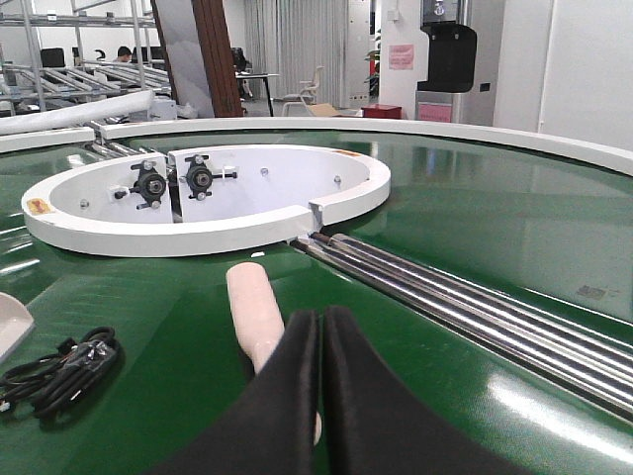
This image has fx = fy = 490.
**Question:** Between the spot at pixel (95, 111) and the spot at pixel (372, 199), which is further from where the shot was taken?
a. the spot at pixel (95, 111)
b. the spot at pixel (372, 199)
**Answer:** a

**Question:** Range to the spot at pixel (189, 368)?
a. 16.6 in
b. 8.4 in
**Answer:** a

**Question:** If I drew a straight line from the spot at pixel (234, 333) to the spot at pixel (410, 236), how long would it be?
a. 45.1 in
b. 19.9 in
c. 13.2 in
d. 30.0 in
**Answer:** c

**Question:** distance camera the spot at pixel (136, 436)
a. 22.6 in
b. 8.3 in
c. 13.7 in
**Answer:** c

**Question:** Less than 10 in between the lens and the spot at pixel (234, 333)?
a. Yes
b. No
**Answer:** b

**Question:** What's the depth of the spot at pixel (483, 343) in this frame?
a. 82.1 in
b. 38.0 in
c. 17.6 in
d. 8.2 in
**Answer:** c

